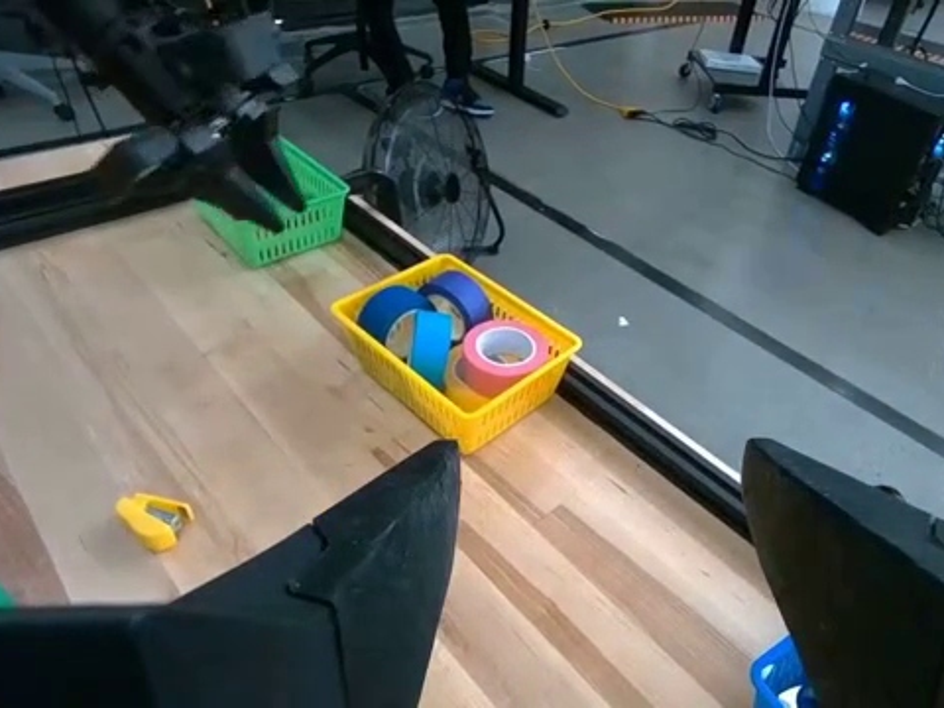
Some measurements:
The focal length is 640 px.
The real-world width of the tape at column 506, row 345 is close to 61 mm.
